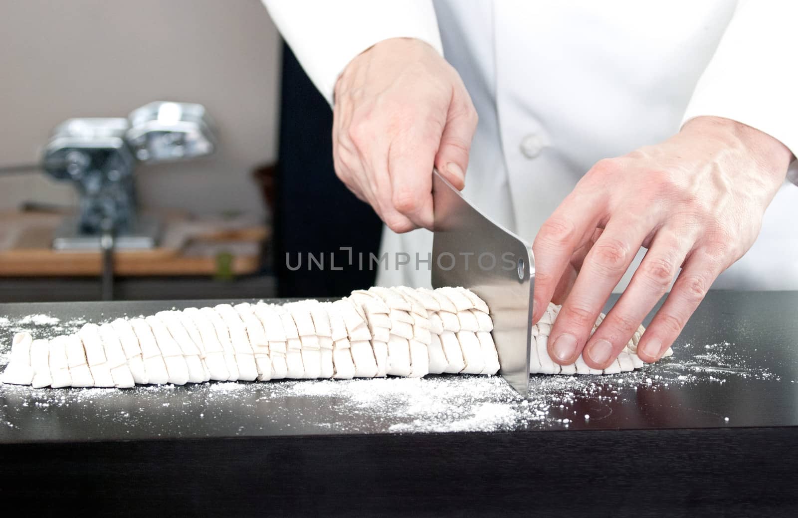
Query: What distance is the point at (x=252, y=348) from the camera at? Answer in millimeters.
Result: Maybe 688 millimeters.
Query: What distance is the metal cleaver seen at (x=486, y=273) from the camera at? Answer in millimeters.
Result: Maybe 714 millimeters.
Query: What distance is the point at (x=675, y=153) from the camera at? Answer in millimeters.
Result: Maybe 728 millimeters.
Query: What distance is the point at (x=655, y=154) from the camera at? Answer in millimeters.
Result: Maybe 724 millimeters.
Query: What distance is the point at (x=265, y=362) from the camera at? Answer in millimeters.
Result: Maybe 688 millimeters.
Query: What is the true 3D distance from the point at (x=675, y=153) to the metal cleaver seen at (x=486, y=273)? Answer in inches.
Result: Roughly 5.6 inches in a straight line.
